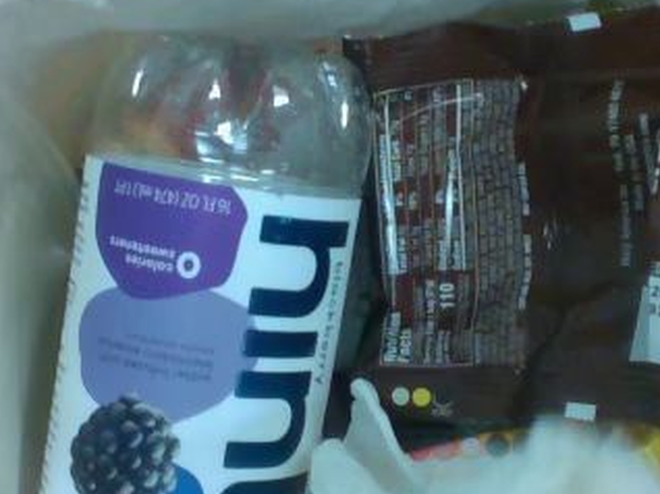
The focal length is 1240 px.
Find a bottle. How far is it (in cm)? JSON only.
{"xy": [227, 165], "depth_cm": 30.9}
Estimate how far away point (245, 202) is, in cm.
30.6
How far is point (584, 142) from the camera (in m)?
0.307
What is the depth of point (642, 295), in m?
0.298
